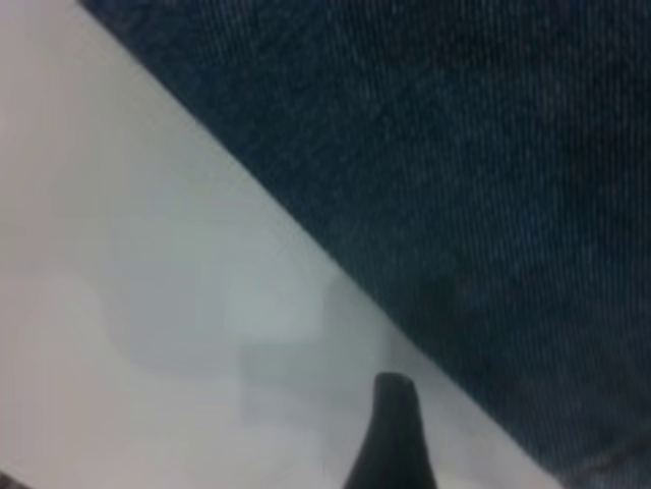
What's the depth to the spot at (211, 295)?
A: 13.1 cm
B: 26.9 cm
A: 13.1 cm
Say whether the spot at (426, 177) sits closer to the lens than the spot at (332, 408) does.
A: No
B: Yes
B: Yes
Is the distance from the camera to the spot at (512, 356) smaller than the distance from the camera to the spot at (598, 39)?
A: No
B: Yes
A: No
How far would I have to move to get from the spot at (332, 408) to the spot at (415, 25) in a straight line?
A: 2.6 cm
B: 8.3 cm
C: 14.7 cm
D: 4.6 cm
B: 8.3 cm
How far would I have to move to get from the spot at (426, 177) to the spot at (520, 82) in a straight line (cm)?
2.2 cm
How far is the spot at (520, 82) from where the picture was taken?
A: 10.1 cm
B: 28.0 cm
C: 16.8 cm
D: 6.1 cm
A: 10.1 cm
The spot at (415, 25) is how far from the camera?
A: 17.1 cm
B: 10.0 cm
B: 10.0 cm
